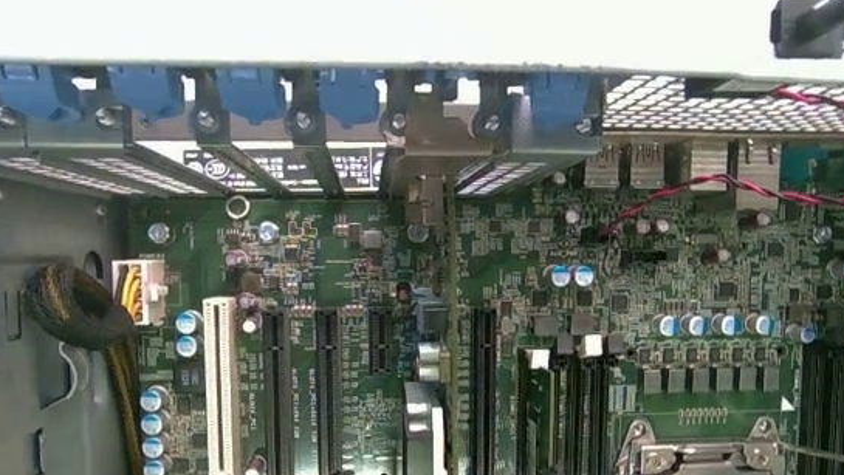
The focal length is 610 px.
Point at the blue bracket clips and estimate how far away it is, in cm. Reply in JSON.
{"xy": [248, 92], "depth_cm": 11.7}
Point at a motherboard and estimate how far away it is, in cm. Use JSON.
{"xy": [356, 290], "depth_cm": 24.2}
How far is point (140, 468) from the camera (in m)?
0.240
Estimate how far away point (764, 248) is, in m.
0.253
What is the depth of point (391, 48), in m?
0.090
